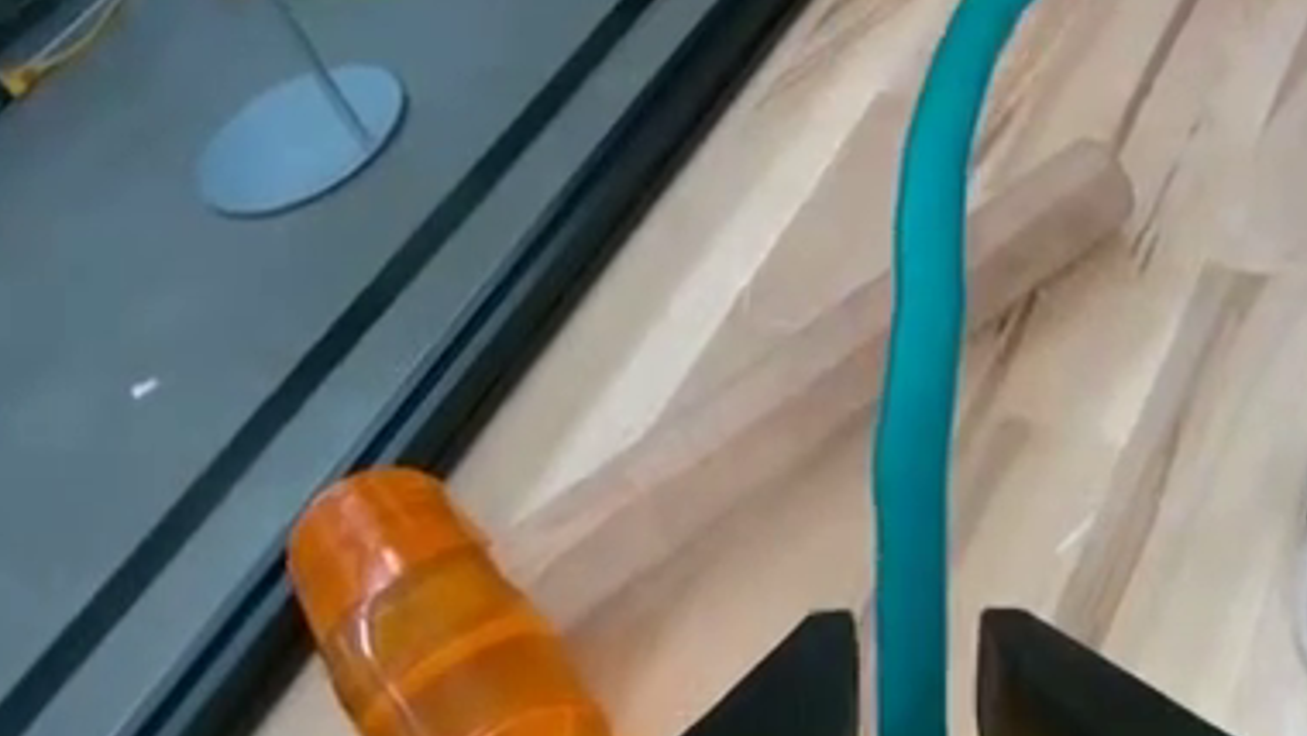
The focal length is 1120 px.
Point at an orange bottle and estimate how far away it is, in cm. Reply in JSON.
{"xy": [479, 720], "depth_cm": 23.8}
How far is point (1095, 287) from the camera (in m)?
0.324
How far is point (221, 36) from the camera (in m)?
2.330
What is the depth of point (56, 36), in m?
2.535
